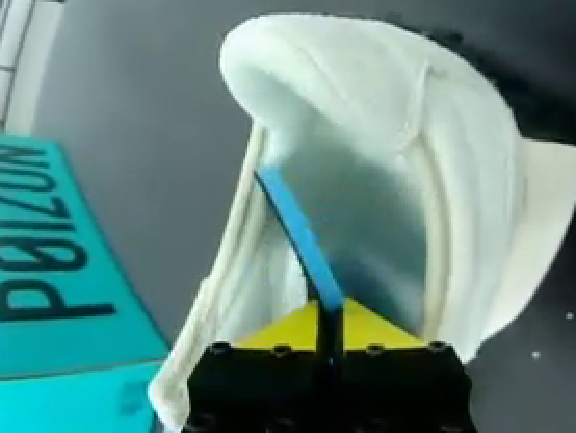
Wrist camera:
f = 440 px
Please tell me the depth of the insole seen at (x=296, y=225) as seen from the camera. Answer in cm. Answer in JSON.
Answer:
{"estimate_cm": 12.5}
Quick one: depth of point (x=248, y=357)? Answer in cm. Answer in JSON.
Answer:
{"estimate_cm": 9.5}
I'm wondering how far point (x=229, y=348) is from the insole seen at (x=296, y=225). Answer in cm. Answer in JSON.
Answer:
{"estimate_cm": 4.3}
